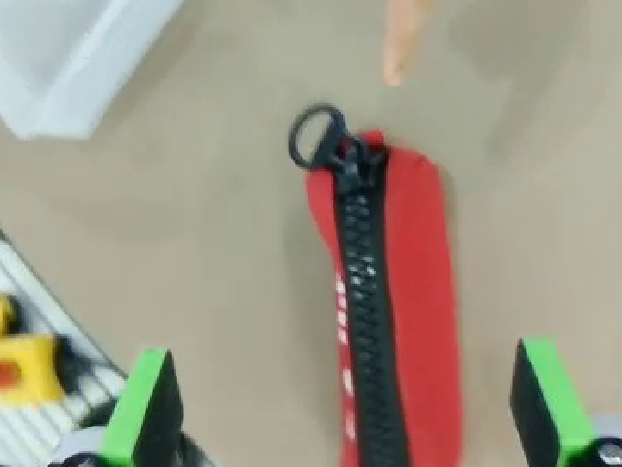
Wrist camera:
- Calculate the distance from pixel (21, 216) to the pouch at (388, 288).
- About 35.8 centimeters, straight-line.
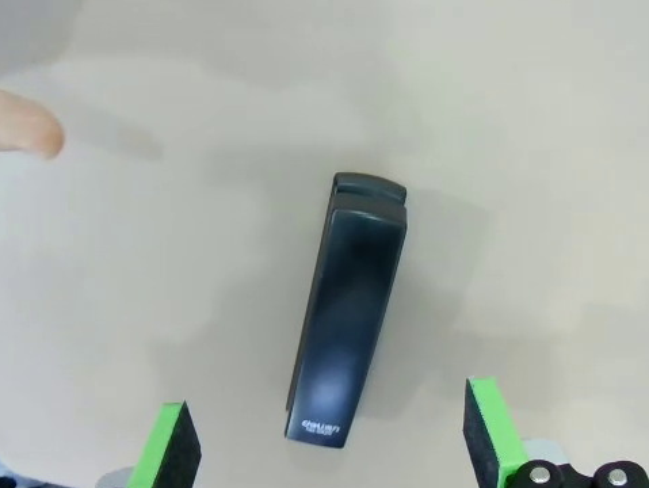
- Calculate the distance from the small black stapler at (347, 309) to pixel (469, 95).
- About 11.2 centimeters, straight-line.
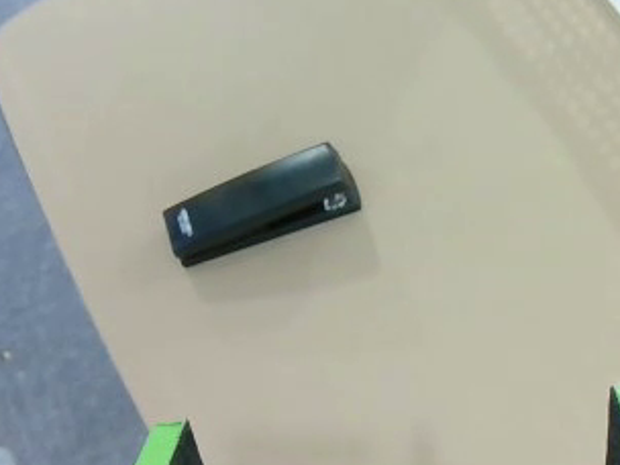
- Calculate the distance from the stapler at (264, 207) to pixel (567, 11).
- About 26.6 centimeters, straight-line.
